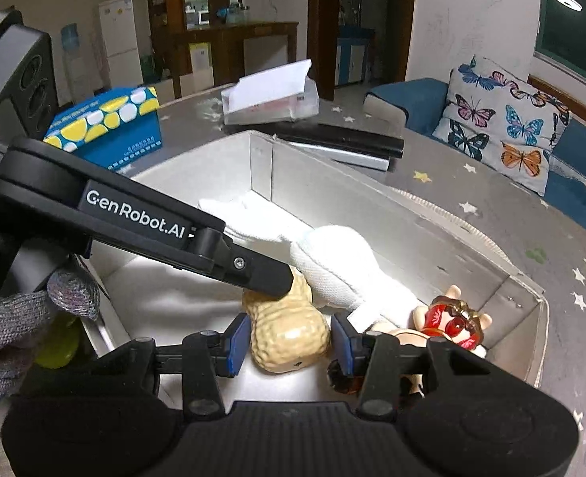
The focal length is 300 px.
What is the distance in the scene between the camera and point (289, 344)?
0.127m

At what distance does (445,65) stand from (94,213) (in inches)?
79.13

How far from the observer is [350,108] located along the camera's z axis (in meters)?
0.529

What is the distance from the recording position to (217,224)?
10.1 cm

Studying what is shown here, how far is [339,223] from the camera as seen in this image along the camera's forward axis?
0.240m

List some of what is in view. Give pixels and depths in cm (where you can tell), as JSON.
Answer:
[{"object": "white plush rabbit", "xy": [338, 264], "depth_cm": 17.5}, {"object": "grey star-printed table cover", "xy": [489, 196], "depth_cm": 32.9}, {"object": "grey knit glove", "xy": [8, 324]}, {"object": "butterfly cushion", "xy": [505, 120], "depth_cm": 103.9}, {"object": "red mask", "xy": [455, 322], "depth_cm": 14.0}, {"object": "white cardboard box", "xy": [429, 228], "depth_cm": 18.2}]

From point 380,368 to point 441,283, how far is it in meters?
0.144

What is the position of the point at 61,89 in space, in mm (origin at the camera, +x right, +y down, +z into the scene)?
(-3279, -2171, 2816)

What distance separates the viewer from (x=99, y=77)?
122.55 inches

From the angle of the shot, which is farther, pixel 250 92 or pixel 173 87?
pixel 173 87

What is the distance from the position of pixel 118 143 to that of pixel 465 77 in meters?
1.536

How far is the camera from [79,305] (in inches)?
4.15

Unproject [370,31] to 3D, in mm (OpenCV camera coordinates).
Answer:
(917, -2440, 2766)

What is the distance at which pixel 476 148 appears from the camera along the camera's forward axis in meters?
1.119

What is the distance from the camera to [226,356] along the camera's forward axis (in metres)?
0.097

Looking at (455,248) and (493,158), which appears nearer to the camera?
(455,248)

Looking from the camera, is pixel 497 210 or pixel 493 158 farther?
pixel 493 158

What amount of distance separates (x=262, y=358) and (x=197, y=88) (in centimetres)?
374.7
